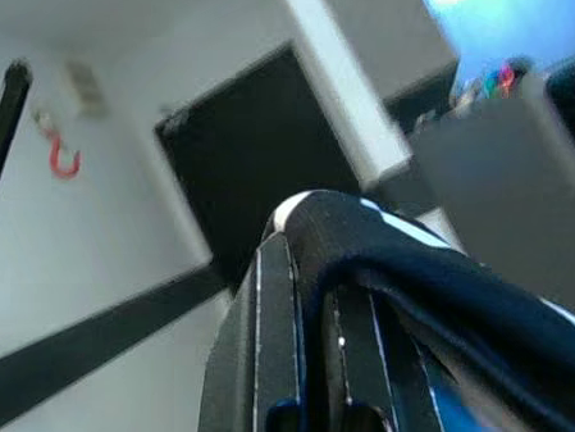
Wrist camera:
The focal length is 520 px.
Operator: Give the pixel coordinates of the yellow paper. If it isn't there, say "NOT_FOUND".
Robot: NOT_FOUND
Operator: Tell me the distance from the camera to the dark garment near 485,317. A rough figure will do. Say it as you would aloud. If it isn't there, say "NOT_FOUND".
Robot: eight centimetres
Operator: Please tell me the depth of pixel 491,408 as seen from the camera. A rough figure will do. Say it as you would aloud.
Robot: eight centimetres
